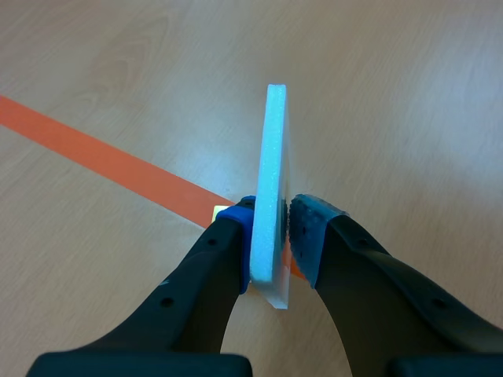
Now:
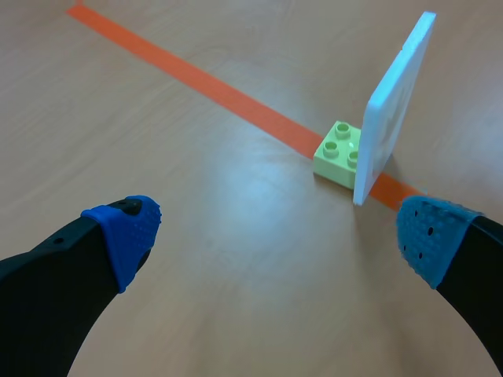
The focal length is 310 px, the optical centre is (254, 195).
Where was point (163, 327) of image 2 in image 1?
out of view
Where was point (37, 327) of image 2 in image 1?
on the gripper
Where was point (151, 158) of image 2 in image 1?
[8, 259]
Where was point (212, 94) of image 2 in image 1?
[82, 156]
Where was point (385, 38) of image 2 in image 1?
[280, 50]
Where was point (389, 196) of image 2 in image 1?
hidden
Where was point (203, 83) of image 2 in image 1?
[71, 142]
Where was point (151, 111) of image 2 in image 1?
[6, 191]
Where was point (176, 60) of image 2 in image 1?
[36, 115]
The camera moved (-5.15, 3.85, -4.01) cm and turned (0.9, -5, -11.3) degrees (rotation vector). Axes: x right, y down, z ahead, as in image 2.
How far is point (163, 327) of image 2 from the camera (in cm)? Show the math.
In image 1: out of view, so can't triangulate
Depth ≈ 16.6 cm
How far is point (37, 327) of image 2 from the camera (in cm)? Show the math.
In image 1: it moves with the camera, so can't triangulate
Depth ≈ 6.4 cm
